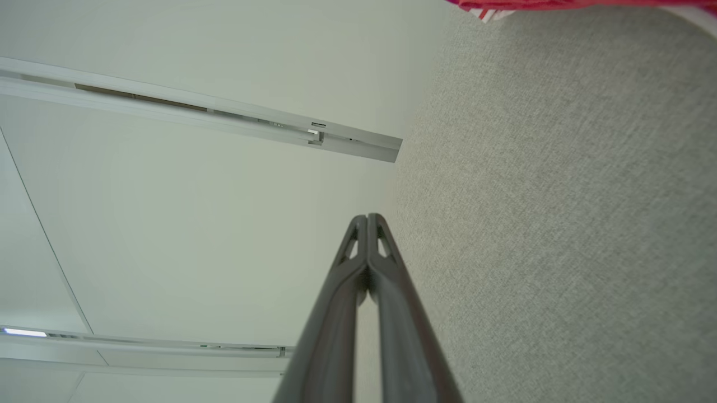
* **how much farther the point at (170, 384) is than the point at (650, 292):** 103 cm
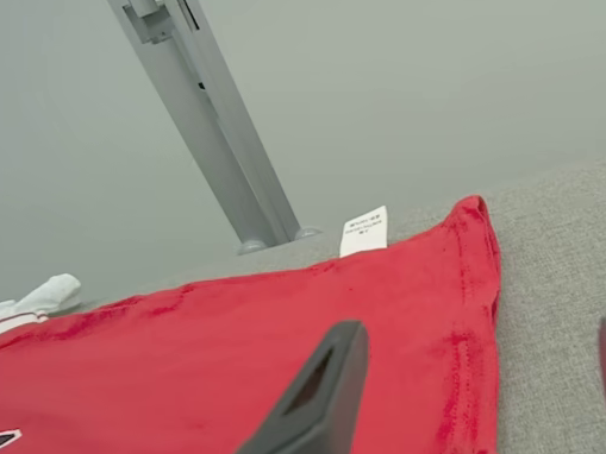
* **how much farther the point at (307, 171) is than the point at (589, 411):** 51 cm
